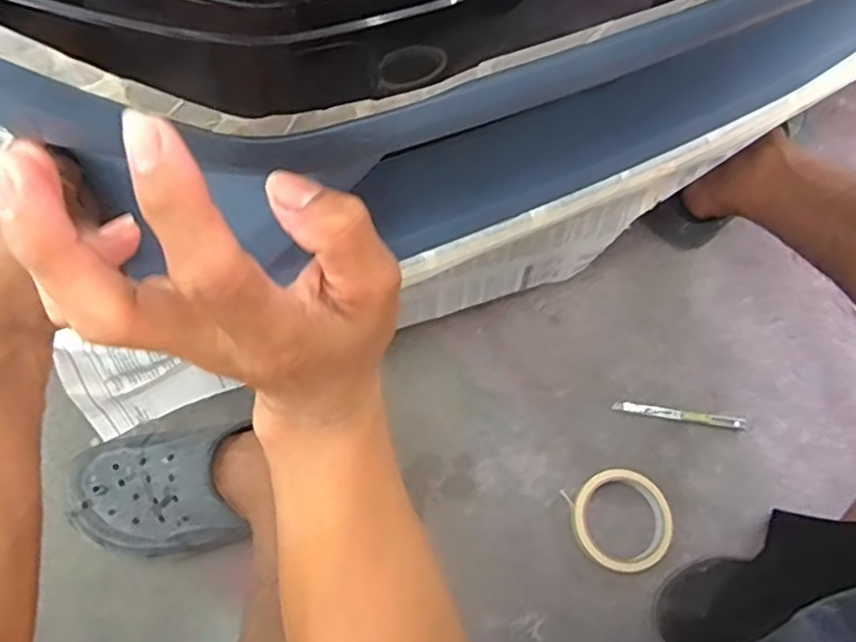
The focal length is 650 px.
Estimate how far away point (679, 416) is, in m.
0.696
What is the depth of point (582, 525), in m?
0.635
